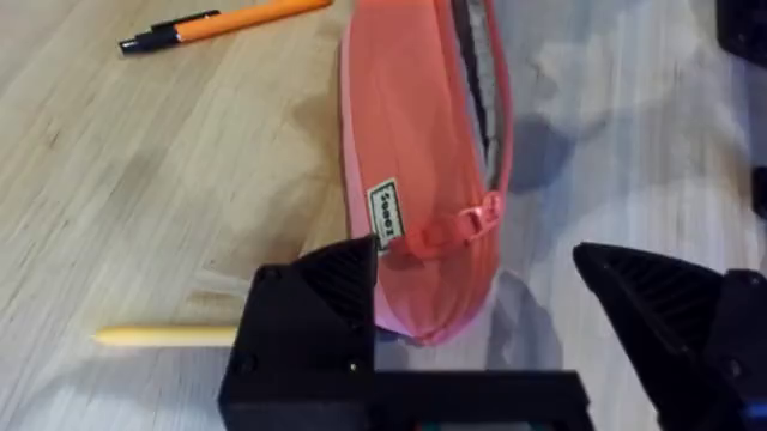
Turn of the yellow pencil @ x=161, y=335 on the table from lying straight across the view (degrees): 1
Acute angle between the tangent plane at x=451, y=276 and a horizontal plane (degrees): 67
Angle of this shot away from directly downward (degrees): 25
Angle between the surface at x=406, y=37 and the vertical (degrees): 23
